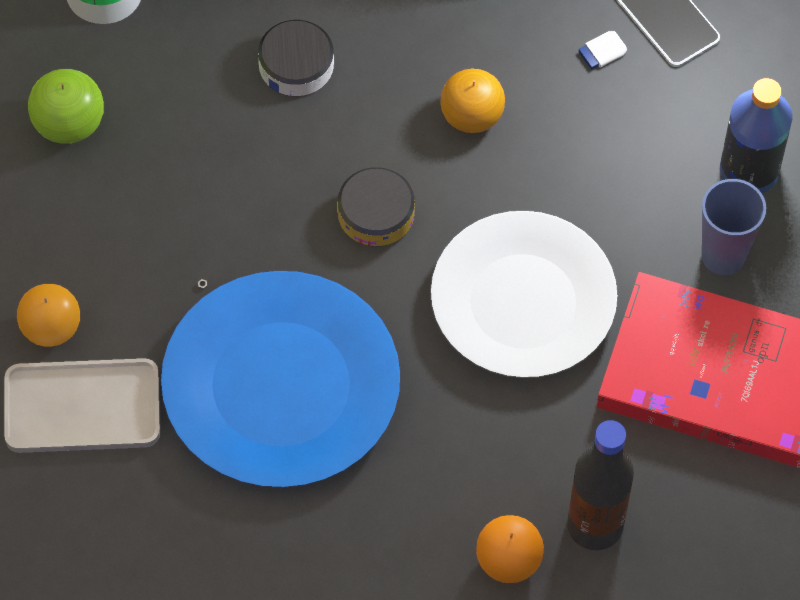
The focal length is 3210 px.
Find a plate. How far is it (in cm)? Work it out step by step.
Location: (524, 293)
Edges: (431, 294), (616, 294)
Apparent size = 616 - 431 = 185 px
Physical size: about 20.1 cm
Distance from the camera = focal length * physical size / apparent size = 3210 * 20.1 / 185 = 348.8 cm
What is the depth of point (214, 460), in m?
3.406
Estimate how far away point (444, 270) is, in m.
3.509
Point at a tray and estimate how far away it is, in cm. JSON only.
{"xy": [82, 405], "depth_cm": 345.0}
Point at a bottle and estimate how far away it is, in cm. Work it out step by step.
Location: (757, 136)
Edges: (728, 126), (786, 140)
Apparent size = sqrt((786 - 728)^2 + (140 - 126)^2) = 60 px
Physical size: about 6.5 cm
Distance from the camera = focal length * physical size / apparent size = 3210 * 6.5 / 60 = 347.8 cm
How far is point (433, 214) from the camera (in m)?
3.564
